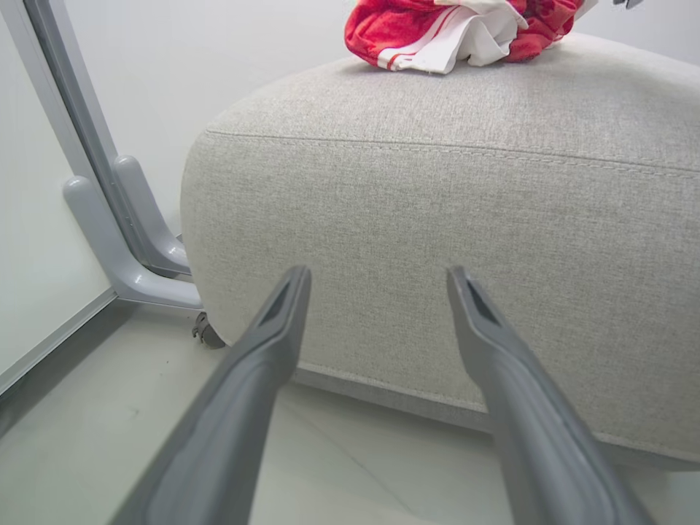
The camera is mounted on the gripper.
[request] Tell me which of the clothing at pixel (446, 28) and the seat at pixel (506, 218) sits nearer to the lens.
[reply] the seat
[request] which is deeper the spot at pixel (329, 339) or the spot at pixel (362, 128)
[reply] the spot at pixel (329, 339)
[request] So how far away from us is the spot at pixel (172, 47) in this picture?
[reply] 0.580 m
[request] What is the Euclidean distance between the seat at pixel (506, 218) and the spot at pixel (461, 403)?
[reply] 0.178 m
